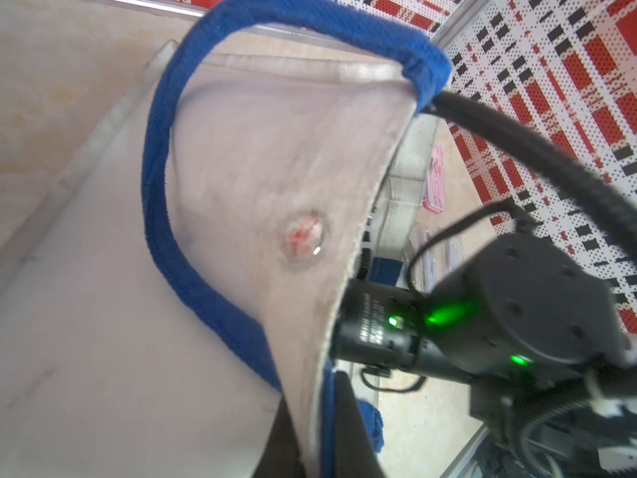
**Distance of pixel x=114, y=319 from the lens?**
Pixel x=114, y=319 appears at a camera distance of 259mm.

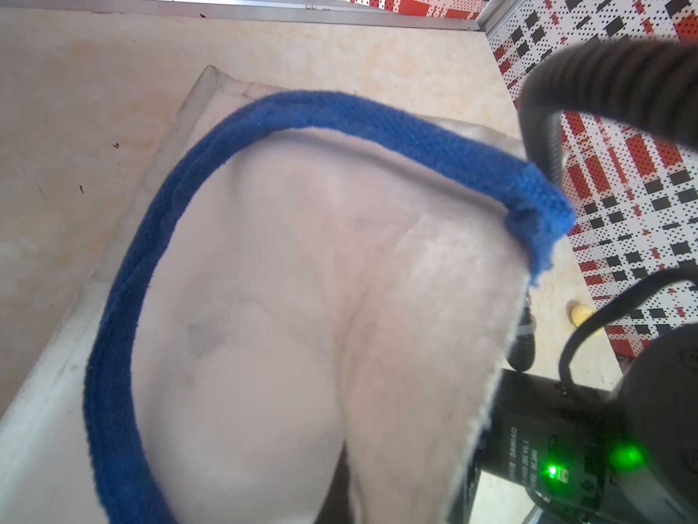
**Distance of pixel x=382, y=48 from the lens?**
Pixel x=382, y=48 appears at a camera distance of 466mm.

